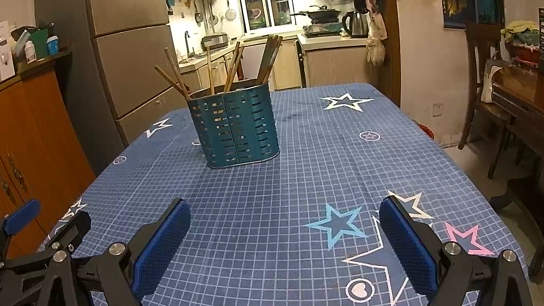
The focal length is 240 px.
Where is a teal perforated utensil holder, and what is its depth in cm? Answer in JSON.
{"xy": [234, 123], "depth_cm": 40.4}
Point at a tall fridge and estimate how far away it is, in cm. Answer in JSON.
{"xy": [129, 101], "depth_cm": 85.4}
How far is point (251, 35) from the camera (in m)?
3.27
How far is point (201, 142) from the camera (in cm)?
42.6
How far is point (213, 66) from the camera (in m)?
1.95
